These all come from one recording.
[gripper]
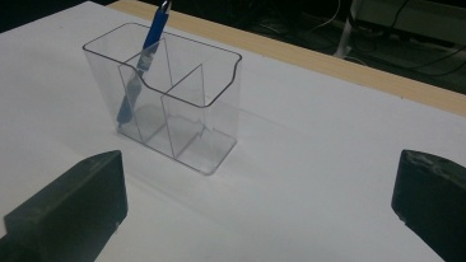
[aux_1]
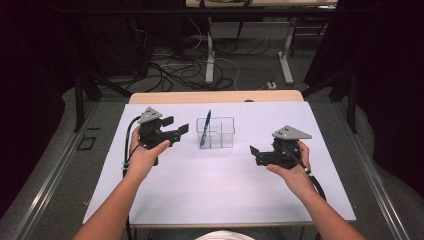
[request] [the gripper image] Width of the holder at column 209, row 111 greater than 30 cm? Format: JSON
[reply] {"value": false}
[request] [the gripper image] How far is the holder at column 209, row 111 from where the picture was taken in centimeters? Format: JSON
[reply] {"value_cm": 21.1}
